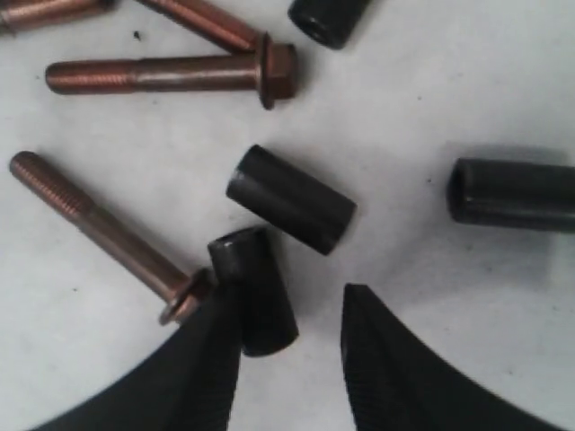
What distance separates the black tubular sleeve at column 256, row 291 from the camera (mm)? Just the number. 120
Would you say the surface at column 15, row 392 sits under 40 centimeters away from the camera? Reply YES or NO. YES
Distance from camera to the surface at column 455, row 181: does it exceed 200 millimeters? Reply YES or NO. NO
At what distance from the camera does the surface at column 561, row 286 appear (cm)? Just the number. 13.3
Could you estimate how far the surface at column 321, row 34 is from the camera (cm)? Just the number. 12.1
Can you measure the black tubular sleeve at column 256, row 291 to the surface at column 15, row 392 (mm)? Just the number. 101
